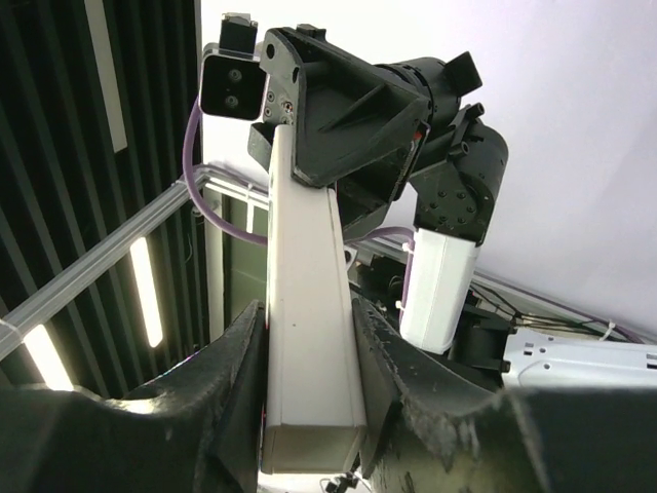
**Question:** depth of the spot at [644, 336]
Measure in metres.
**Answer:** Looks like 0.756 metres.

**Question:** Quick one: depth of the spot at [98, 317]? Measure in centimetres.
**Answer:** Somewhere near 280.9 centimetres.

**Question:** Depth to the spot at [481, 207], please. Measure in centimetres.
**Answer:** Its depth is about 33.8 centimetres.

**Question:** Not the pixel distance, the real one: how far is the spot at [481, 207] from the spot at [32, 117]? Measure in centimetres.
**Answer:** About 208.7 centimetres apart.

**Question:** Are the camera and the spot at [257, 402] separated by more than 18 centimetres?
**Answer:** No.

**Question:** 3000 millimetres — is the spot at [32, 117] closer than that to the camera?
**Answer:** Yes.

